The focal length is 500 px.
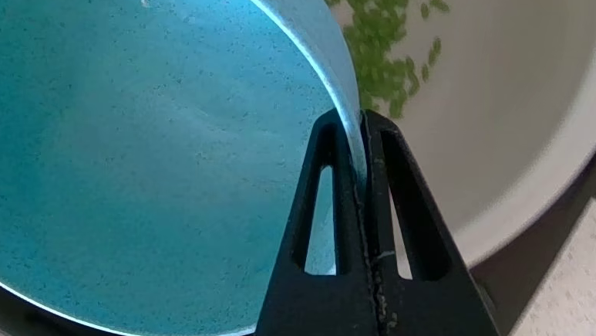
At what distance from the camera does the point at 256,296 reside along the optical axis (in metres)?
0.16

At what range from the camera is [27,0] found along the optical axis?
141mm

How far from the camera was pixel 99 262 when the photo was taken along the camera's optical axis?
6.48 inches

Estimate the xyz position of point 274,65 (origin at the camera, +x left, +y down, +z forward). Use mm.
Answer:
(8, -33, 160)

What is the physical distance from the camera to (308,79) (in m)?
0.16

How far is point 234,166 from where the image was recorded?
0.18 m

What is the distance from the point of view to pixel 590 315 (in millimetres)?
347

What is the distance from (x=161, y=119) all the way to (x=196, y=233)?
42 millimetres

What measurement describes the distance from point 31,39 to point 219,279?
94mm

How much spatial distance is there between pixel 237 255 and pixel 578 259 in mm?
283

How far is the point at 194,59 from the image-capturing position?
16.6 cm

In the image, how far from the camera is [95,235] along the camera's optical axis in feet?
0.55

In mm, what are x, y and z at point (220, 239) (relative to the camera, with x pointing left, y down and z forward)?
(27, 24, 173)

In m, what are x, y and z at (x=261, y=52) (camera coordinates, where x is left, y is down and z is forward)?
(0.012, -0.037, 0.159)

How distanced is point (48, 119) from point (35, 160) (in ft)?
0.05

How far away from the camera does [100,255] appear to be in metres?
0.17

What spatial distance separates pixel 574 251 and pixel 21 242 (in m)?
0.34

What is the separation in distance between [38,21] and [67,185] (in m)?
0.05
